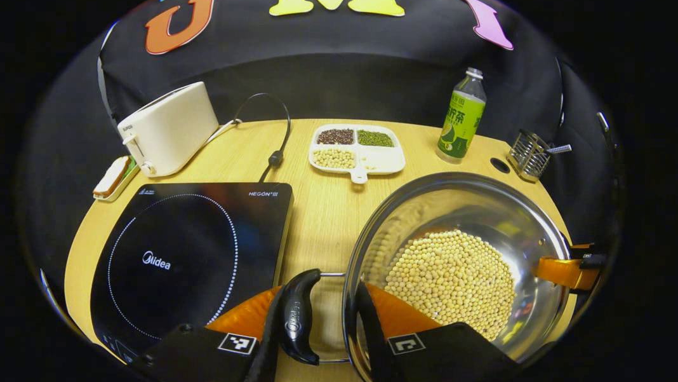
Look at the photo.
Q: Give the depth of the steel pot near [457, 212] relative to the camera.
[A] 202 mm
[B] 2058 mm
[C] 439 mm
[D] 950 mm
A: A
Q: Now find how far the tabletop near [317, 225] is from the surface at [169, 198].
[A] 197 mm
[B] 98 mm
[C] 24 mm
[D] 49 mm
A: A
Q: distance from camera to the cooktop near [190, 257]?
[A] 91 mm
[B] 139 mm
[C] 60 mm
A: B
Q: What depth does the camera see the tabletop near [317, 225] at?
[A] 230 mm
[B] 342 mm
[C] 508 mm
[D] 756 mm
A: A
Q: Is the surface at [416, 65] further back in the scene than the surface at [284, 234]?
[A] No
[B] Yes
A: B
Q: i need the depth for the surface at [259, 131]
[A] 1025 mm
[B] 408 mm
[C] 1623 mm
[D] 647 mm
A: B
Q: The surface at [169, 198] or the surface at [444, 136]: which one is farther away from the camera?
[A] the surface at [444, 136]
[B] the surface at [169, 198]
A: A
